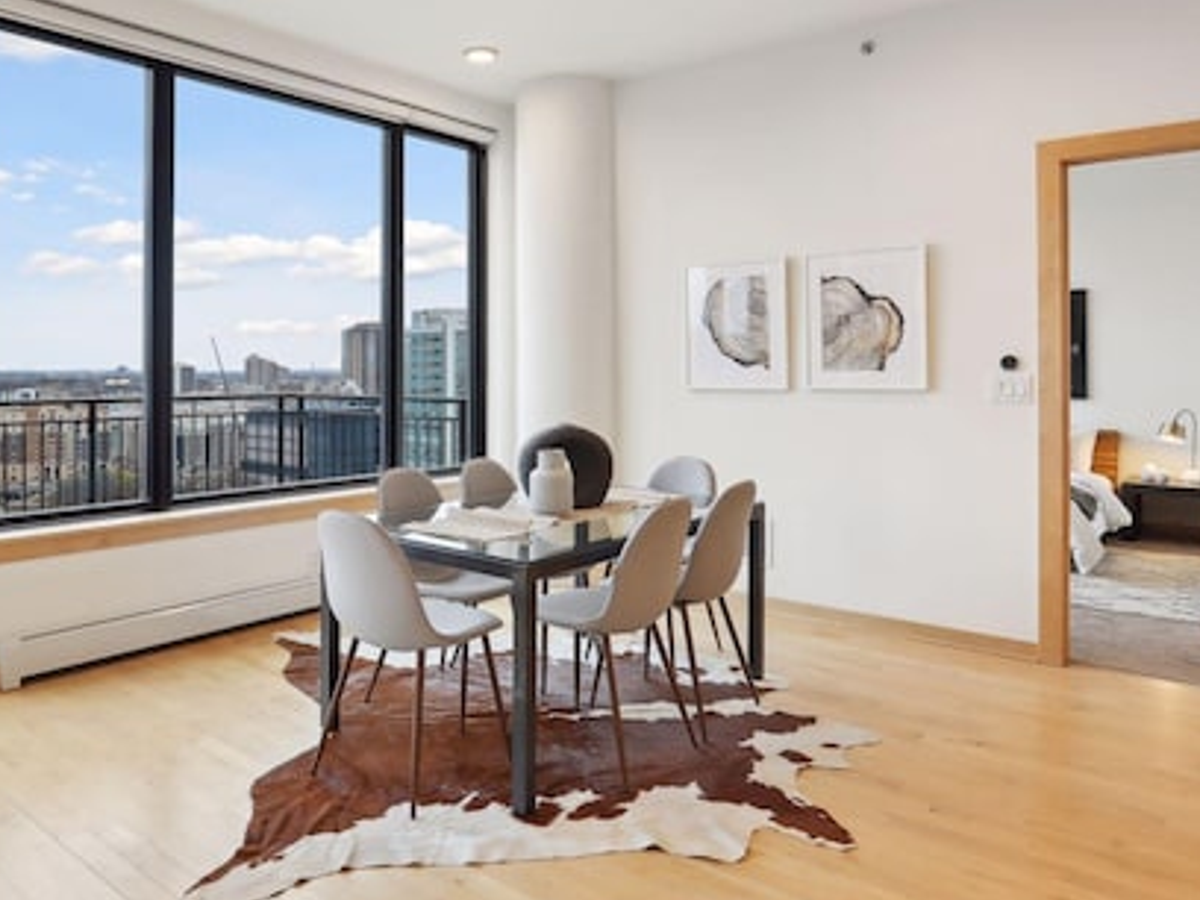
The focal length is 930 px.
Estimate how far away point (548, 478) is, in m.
3.36
